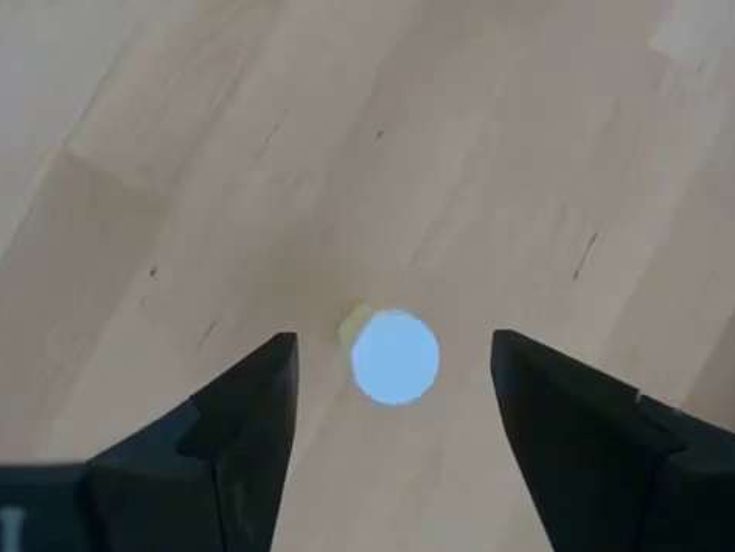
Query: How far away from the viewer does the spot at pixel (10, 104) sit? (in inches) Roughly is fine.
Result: 7
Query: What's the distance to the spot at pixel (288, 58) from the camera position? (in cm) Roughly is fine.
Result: 20
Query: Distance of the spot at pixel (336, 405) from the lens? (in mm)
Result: 206
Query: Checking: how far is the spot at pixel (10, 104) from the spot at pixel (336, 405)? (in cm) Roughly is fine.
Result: 17
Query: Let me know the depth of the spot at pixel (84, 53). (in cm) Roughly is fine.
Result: 19
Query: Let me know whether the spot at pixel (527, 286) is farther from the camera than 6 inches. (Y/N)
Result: Y
